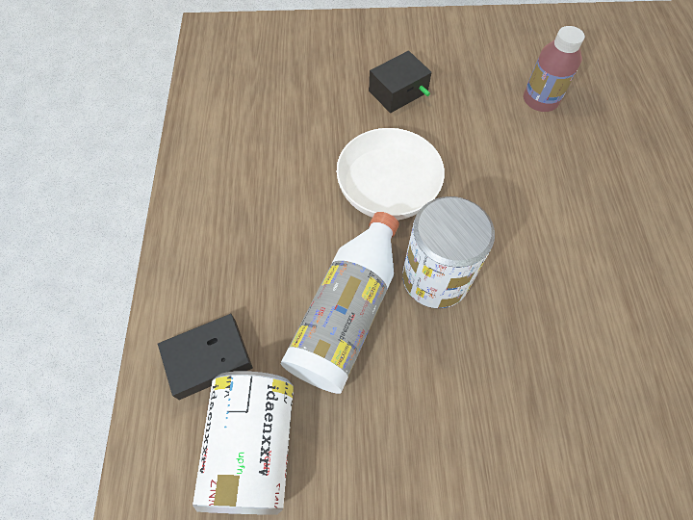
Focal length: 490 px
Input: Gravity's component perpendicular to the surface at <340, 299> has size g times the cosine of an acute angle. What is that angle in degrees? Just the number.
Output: 3
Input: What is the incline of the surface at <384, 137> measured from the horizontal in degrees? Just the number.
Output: 72
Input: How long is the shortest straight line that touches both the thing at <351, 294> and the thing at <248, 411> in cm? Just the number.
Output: 1.2
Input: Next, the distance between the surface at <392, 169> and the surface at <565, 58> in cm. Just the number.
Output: 24.1
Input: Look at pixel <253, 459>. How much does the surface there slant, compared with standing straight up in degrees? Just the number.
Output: 67
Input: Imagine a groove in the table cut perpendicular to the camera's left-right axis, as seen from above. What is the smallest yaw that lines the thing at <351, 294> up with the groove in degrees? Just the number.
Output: 25
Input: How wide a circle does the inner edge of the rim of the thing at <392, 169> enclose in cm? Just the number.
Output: 12.2
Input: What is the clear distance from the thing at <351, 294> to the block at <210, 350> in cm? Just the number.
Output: 3.4
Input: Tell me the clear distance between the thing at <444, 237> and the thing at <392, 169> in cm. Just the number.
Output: 3.6
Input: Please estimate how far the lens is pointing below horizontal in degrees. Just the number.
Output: 63
